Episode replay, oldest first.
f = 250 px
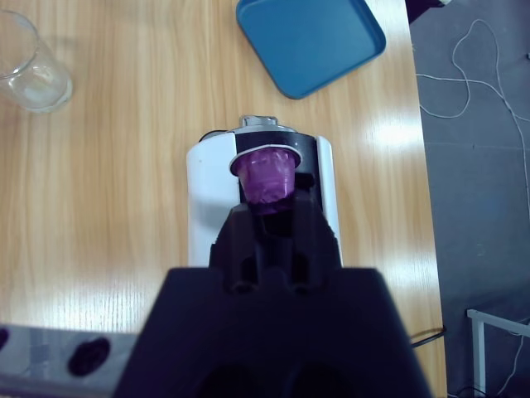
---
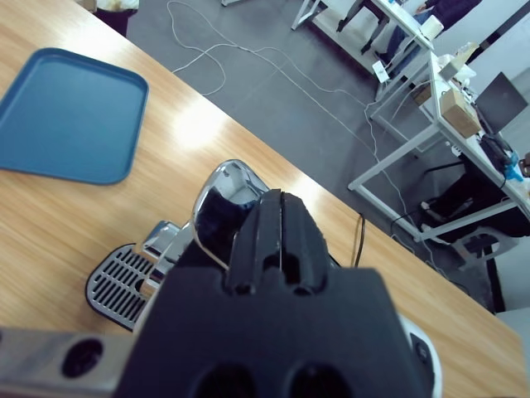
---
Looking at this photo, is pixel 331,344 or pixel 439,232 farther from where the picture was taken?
pixel 439,232
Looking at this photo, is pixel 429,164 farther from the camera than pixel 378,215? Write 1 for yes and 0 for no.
1
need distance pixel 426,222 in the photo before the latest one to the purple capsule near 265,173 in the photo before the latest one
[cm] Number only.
43.5
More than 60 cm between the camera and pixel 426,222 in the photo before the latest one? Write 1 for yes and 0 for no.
0
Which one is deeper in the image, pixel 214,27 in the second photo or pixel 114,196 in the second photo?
pixel 214,27 in the second photo
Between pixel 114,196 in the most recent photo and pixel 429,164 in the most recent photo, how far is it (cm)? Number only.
322.0
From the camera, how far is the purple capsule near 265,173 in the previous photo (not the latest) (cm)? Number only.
10.9
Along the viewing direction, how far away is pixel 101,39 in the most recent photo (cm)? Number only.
43.4
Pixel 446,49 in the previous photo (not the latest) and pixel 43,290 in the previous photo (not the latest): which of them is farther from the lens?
pixel 446,49 in the previous photo (not the latest)
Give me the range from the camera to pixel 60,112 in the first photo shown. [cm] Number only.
29.0
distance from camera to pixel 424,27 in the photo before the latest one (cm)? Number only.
151.7
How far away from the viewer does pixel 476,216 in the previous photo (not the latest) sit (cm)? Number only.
151.6
